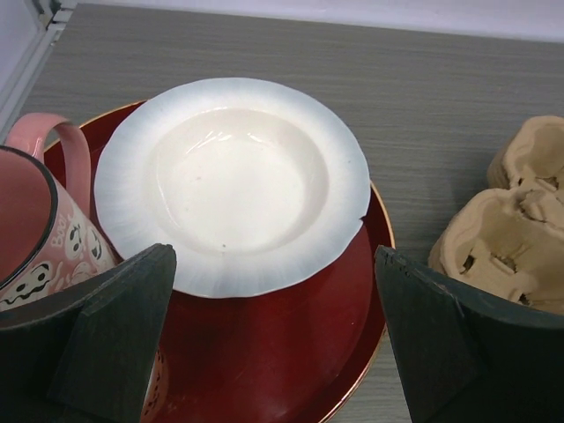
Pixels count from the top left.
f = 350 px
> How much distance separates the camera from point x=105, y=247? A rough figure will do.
Approx. 21 cm
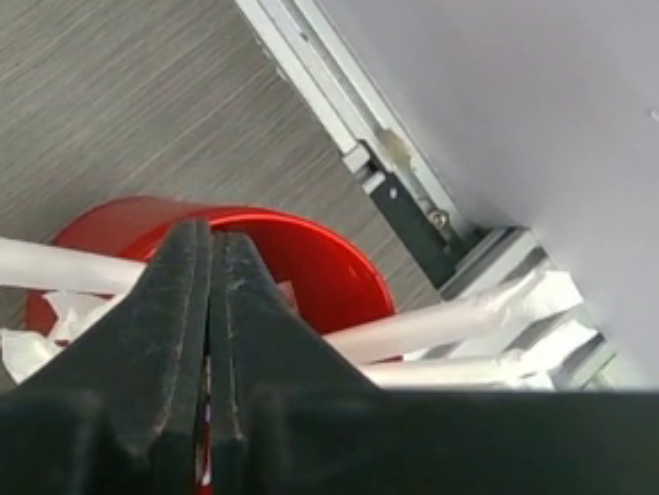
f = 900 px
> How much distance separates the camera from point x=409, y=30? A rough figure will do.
Approx. 44 cm
